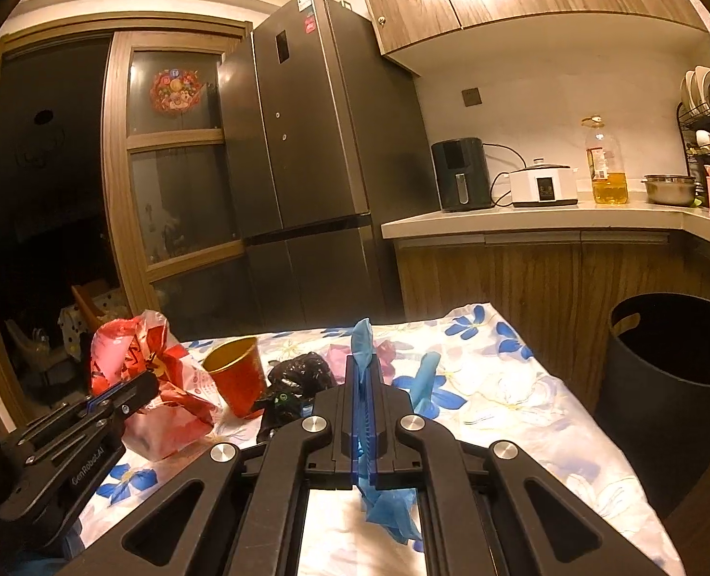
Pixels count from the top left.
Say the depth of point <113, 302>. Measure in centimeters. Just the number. 173.2
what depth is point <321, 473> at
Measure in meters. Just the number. 0.067
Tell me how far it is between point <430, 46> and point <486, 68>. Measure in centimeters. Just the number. 33.7
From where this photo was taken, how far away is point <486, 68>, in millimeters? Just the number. 1025
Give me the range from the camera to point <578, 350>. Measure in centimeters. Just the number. 71.3
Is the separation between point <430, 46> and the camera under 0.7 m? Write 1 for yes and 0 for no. 0
